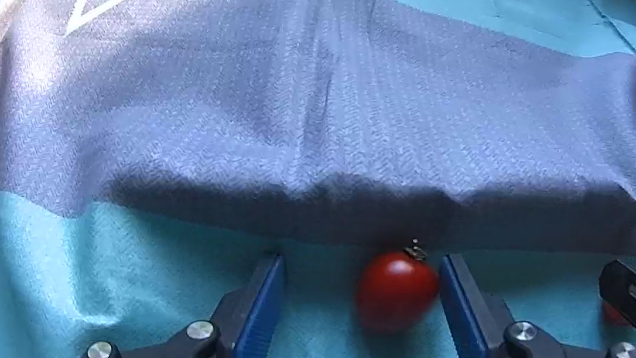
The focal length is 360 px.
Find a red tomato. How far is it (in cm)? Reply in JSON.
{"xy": [397, 289], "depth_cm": 11.3}
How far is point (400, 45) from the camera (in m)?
0.186
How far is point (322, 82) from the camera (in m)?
0.150
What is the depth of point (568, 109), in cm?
18.7
